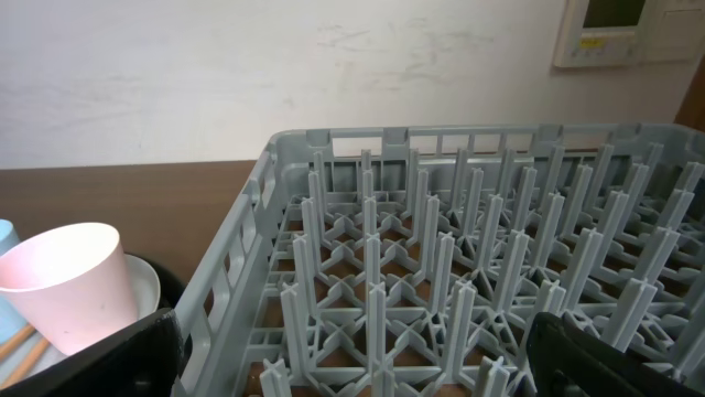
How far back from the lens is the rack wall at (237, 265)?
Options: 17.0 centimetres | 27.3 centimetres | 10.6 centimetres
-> 27.3 centimetres
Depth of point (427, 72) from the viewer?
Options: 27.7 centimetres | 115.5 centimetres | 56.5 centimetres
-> 56.5 centimetres
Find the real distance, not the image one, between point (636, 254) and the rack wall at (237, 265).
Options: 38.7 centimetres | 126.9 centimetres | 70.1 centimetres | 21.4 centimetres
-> 38.7 centimetres
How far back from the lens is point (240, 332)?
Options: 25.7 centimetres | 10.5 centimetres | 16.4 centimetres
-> 25.7 centimetres
